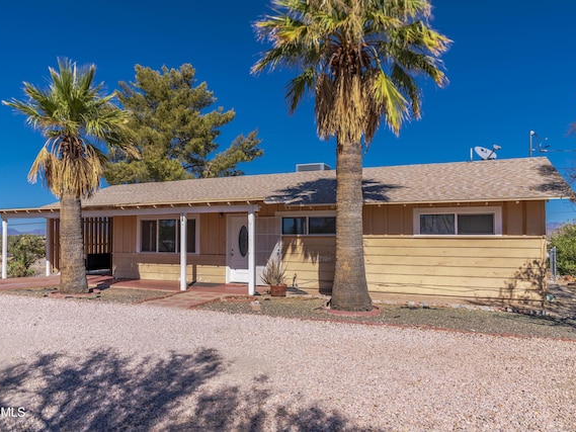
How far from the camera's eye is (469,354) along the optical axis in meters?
6.19

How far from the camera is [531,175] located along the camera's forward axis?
11.6 meters

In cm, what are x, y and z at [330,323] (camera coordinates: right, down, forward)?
(80, 203, 828)

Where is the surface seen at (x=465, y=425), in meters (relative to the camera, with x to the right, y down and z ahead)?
(1.57, 1.86, 3.90)

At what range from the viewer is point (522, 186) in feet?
35.3

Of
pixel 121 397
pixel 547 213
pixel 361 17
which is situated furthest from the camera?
pixel 547 213

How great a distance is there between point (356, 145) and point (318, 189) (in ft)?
13.8

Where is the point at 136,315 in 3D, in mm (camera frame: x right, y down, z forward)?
(-3156, 2061, 8965)

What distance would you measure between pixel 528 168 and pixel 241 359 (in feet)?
34.1

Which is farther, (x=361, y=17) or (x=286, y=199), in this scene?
(x=286, y=199)

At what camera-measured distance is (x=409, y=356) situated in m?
6.07

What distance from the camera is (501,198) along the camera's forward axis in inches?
399

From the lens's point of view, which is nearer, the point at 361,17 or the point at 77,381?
the point at 77,381

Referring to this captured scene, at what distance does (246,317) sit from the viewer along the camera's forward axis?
8.86 metres

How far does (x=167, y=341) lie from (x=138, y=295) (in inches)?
211

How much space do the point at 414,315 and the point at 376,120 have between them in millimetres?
4279

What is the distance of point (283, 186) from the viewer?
14.3 m

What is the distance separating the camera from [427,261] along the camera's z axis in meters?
11.4

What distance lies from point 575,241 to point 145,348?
16.1m

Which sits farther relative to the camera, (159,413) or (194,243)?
(194,243)

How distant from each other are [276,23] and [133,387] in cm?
745

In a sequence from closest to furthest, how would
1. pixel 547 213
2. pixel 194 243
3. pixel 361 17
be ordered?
pixel 361 17, pixel 547 213, pixel 194 243

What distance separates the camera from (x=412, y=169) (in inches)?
570
